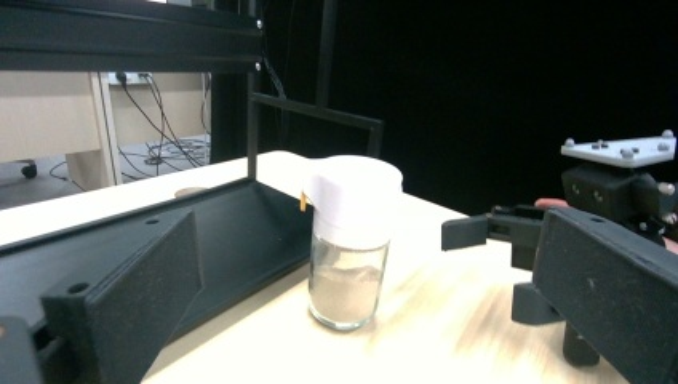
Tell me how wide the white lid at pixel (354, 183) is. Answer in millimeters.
approximately 63 millimeters
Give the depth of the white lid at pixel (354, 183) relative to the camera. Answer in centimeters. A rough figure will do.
approximately 22 centimeters
